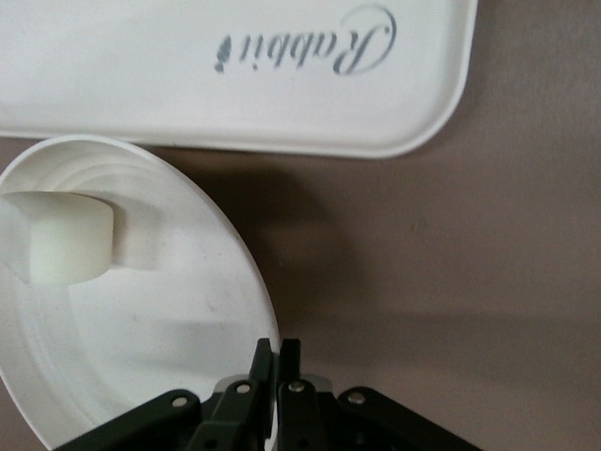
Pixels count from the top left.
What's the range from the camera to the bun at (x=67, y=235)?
0.171 m
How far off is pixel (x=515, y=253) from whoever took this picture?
0.157 m
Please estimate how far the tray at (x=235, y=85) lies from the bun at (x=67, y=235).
0.107 m
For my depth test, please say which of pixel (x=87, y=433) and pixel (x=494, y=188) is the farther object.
pixel (x=494, y=188)
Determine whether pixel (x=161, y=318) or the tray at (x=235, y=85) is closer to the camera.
the tray at (x=235, y=85)
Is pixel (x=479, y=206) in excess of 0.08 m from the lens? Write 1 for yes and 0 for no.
1
